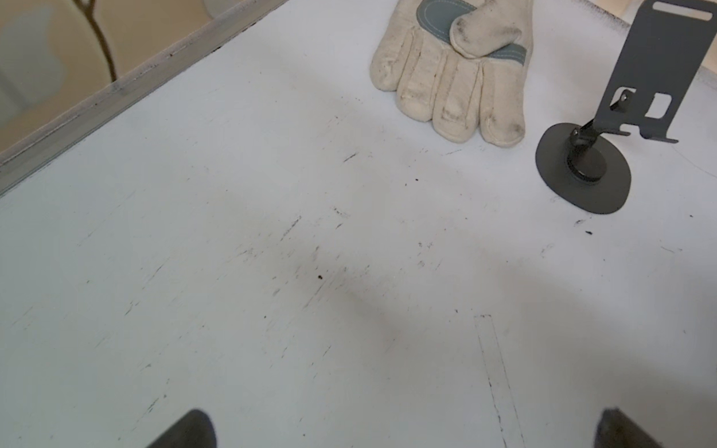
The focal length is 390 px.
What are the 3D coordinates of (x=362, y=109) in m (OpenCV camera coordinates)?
(0.005, -0.088, 0.312)

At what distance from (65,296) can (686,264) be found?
0.415 metres

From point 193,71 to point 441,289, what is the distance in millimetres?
247

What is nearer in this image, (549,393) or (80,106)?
(549,393)

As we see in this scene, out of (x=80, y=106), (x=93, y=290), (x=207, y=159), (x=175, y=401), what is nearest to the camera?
(x=175, y=401)

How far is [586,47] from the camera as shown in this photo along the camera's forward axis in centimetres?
36.6

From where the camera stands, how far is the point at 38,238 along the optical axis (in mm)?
253

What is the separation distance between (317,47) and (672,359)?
35.1cm

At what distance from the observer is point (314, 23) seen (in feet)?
1.152

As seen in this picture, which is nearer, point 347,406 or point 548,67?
point 347,406

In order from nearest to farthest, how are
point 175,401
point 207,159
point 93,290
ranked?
point 175,401 → point 93,290 → point 207,159

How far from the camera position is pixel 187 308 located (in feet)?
0.783

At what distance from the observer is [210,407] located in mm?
217

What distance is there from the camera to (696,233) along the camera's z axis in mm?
280

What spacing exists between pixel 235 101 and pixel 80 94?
0.131 metres

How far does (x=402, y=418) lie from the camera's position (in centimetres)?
21.7

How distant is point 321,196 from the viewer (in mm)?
275

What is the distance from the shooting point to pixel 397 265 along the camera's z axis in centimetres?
25.5

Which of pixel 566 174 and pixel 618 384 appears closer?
pixel 618 384

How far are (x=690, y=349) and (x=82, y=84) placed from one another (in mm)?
490

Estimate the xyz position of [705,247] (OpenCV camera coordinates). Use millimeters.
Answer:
(277, 18, 275)

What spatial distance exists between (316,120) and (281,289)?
0.422ft

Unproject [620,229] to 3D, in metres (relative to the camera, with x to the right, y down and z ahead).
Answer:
(0.205, 0.004, 0.277)
